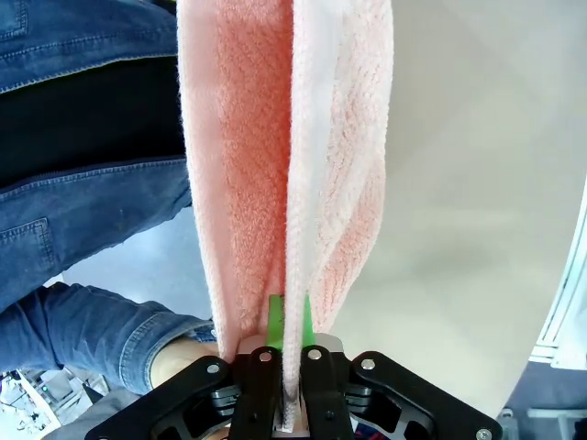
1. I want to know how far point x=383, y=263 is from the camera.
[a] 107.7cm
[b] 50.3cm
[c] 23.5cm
[b]
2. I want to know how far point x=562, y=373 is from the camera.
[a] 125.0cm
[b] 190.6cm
[a]
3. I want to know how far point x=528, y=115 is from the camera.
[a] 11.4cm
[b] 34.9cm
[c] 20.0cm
[b]
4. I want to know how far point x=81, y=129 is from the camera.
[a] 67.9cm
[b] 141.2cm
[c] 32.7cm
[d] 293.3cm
[c]
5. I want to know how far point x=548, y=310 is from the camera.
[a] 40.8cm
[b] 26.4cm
[a]
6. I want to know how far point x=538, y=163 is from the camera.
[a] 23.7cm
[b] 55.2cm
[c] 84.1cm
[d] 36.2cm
[d]
